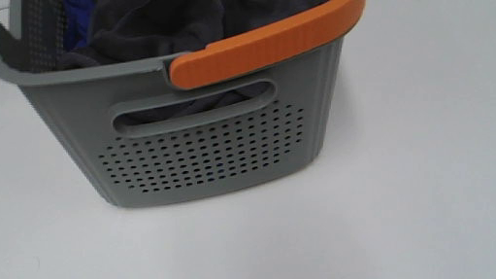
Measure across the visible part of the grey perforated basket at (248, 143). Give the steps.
Physical span ≈ 24.9 cm
Edges: (25, 95), (324, 132)
Span in the image = sqrt((324 - 25)^2 + (132 - 95)^2) = 301 px
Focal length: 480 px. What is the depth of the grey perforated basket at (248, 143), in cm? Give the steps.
Depth = focal length * physical span / span in the image = 480 * 24.9 / 301 = 39.7 cm
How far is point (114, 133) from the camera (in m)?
0.36
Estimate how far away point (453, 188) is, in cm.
43.9
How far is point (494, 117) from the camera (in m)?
0.47
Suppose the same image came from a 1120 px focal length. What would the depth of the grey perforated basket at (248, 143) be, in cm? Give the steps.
Depth = focal length * physical span / span in the image = 1120 * 24.9 / 301 = 92.7 cm
